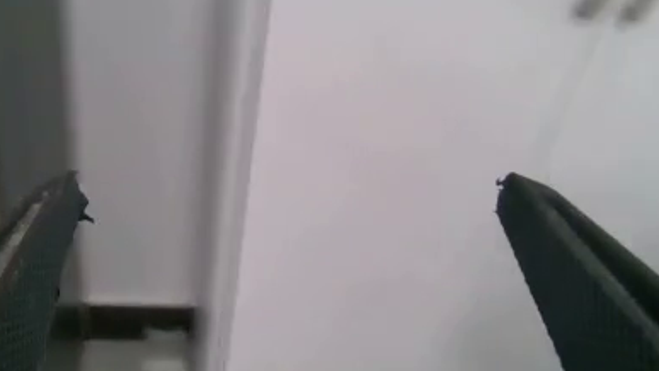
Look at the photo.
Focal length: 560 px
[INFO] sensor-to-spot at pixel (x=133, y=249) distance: 0.876 m
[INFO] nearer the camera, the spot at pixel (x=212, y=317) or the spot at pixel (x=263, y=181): The spot at pixel (x=263, y=181)
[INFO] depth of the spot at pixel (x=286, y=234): 0.532 m
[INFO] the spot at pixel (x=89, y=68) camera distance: 0.712 m
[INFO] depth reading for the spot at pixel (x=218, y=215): 0.527 m
